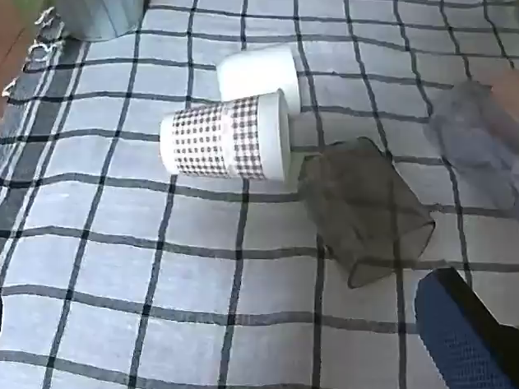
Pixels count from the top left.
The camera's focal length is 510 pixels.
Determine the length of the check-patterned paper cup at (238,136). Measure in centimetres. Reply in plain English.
That's around 9.8 cm.
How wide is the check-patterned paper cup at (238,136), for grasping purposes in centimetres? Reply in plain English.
Roughly 5.5 cm.
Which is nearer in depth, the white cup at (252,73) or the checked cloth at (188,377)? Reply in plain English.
Should be the checked cloth.
